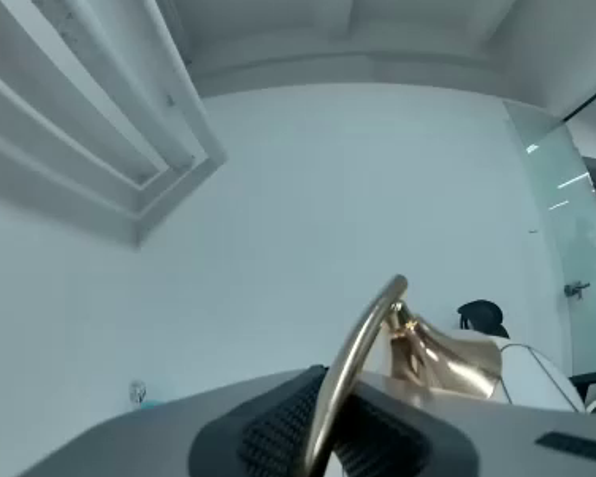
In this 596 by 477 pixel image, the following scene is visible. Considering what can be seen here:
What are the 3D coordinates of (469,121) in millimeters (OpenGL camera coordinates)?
(1190, 846, -1347)

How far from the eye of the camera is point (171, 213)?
122.0cm

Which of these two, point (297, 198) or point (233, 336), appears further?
point (297, 198)

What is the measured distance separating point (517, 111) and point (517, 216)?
1.05 m

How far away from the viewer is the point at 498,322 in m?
0.90

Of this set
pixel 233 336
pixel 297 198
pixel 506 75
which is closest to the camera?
pixel 233 336

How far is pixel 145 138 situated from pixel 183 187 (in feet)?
1.11

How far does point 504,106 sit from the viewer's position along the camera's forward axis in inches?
55.18

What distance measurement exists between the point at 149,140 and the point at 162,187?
0.33 metres

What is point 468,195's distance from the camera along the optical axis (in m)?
1.20

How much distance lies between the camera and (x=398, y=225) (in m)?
1.17

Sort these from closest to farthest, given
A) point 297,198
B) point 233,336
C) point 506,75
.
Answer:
point 233,336 < point 297,198 < point 506,75

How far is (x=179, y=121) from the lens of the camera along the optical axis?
1.37 metres

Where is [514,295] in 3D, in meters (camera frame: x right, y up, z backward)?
(1.245, -0.325, -1.045)

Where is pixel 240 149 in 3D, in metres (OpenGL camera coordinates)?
(-0.329, 0.500, -1.300)

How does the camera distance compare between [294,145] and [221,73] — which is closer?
[294,145]

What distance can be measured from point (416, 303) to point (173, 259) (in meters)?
1.24

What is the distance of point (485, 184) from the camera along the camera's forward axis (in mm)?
1220

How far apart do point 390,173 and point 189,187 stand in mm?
1107

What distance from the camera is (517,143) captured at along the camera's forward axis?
1310 millimetres

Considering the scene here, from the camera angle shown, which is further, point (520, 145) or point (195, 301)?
point (520, 145)

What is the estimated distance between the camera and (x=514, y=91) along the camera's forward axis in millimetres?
1540

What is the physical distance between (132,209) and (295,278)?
96.7 cm
